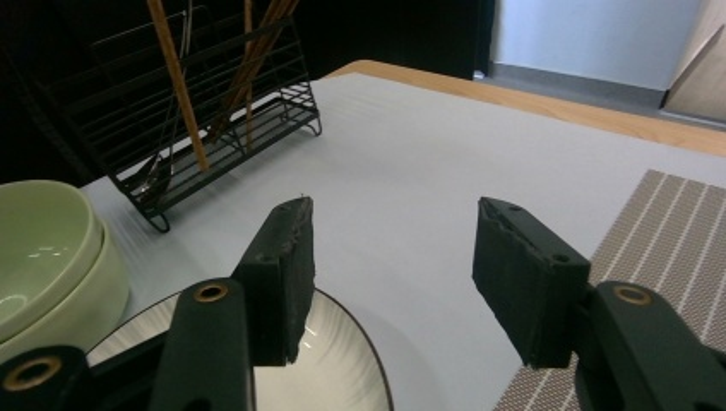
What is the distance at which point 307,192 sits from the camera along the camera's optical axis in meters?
0.35

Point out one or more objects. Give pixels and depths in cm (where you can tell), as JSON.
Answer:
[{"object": "plate", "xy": [350, 367], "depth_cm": 18.9}, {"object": "green bowl", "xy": [41, 249], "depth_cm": 27.1}, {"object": "black wire rack", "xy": [213, 129]}]

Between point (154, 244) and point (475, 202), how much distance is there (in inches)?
10.98

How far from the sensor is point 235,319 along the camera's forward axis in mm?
60

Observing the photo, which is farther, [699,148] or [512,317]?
[699,148]

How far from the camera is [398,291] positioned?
249mm

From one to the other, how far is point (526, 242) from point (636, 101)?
5.960 feet

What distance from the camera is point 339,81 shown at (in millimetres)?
540

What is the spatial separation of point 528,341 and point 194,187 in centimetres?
32.1

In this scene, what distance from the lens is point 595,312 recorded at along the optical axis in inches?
2.52

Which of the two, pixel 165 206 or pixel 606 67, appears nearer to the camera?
pixel 165 206

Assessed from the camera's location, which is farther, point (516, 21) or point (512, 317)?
point (516, 21)

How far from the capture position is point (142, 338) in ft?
0.72

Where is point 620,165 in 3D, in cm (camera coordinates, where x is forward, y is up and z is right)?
(31.0, 3.3, 21.7)

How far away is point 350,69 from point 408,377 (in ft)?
1.71

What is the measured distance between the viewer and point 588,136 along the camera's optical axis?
0.35m

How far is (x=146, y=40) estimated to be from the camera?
0.98 metres

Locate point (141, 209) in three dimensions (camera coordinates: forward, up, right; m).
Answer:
(0.316, -0.005, -0.188)
